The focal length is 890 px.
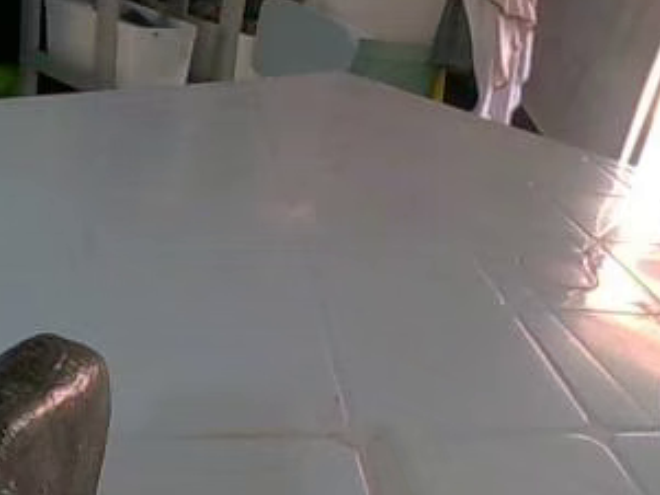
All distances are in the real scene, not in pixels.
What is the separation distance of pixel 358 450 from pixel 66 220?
20.9 centimetres

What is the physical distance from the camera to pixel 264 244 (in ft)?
1.54

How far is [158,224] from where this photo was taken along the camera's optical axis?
460mm

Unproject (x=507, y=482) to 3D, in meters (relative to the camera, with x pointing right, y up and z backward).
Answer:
(0.062, -0.082, -0.305)

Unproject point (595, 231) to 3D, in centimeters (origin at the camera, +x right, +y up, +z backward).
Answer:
(19.0, 1.1, -64.5)

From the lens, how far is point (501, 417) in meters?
0.35

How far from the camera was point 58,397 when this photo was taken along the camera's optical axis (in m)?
0.09

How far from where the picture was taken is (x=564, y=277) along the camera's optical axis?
0.53m

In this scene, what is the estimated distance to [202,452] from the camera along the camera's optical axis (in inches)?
11.10

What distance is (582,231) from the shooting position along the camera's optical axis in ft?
2.09

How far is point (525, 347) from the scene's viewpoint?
420 mm

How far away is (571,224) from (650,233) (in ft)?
0.22

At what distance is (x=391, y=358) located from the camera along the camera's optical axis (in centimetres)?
37.7

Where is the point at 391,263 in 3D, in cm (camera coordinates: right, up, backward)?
(3.3, -1.0, -48.5)
